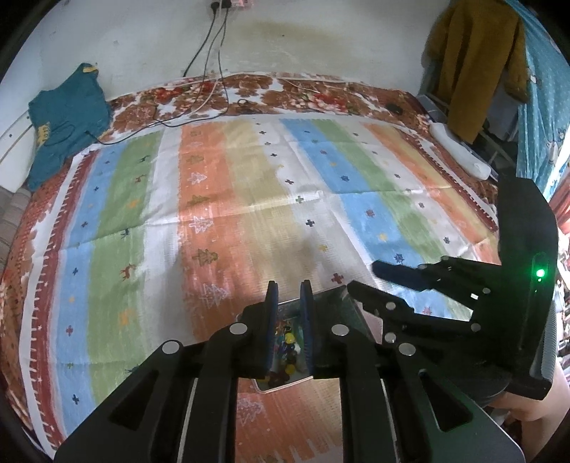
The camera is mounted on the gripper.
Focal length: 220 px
Query: i need the depth for the tin at (x=281, y=386)
Answer in cm. Just the number.
Result: 17
Query: I'm wondering how far the striped cloth at (x=249, y=199) is from the tin at (x=281, y=386). Answer in cm. Just the number.
Result: 33
Query: Say the depth of the striped cloth at (x=249, y=199). Answer in cm. Just the number.
Result: 41
Query: Distance from camera to the spot at pixel (x=172, y=211): does it exceed 50 centimetres?
Result: No
